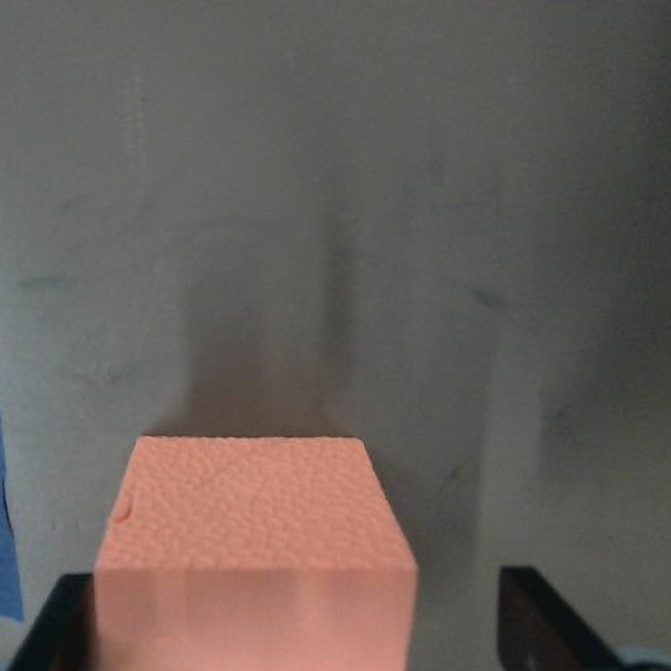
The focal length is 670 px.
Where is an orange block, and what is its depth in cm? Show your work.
Location: (255, 567)
Edge pixels: (96, 562), (415, 562)
Size in pixels = 415 - 96 = 319 px
Actual size ≈ 5.7 cm
Distance from the camera = focal length * actual size / size in pixels = 670 * 5.7 / 319 = 12.0 cm
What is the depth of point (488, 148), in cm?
15.7
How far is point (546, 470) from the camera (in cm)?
17.8
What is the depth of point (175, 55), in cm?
15.1
